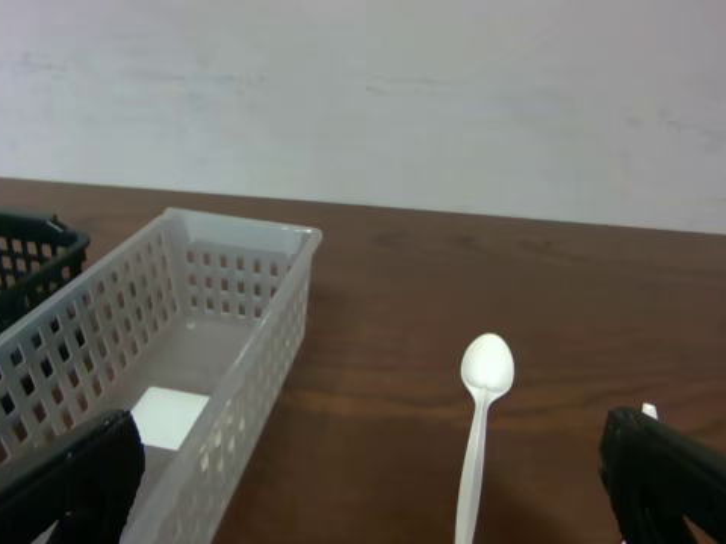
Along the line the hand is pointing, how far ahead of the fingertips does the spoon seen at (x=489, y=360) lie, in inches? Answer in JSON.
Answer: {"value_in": 9.2}
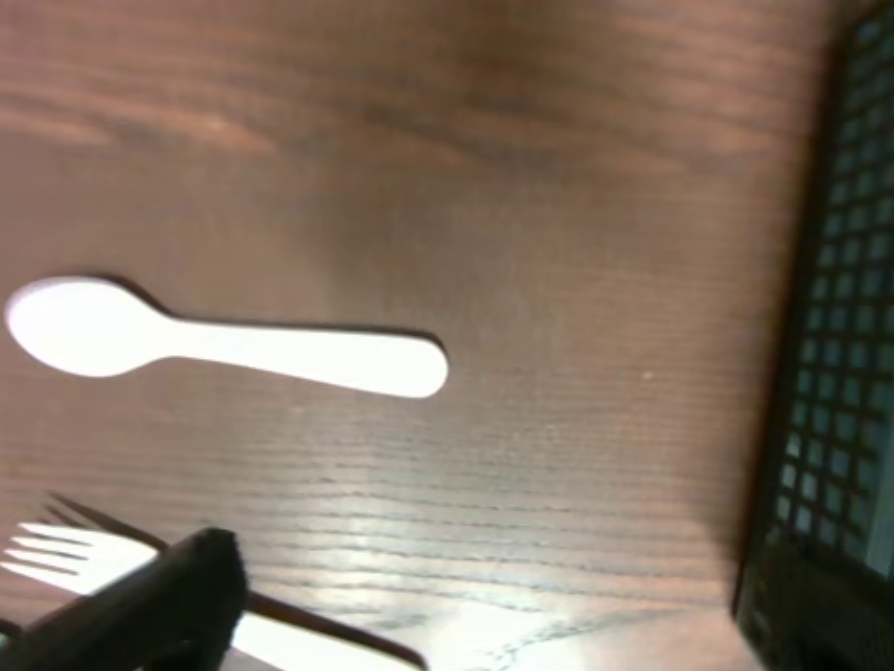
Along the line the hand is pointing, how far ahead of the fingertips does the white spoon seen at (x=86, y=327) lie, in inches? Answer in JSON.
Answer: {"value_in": 5.5}
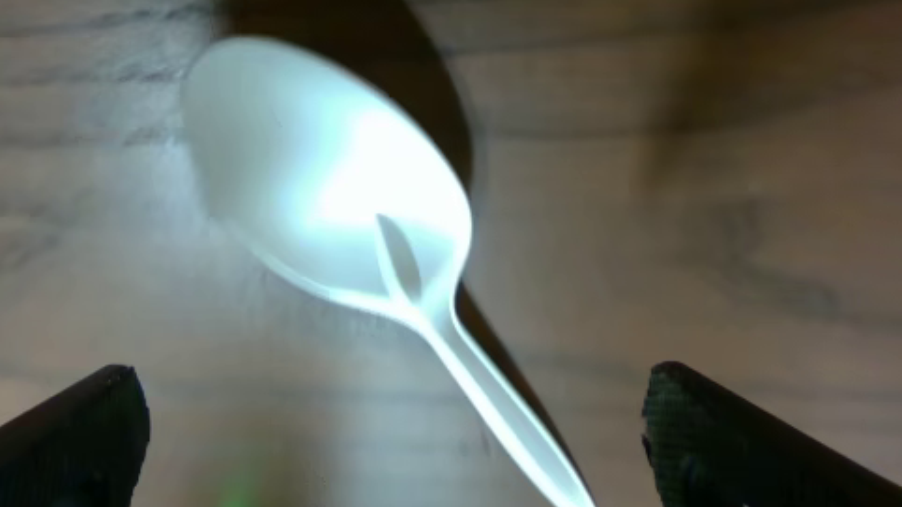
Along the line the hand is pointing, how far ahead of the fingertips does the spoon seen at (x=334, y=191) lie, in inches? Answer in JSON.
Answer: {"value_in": 0.8}
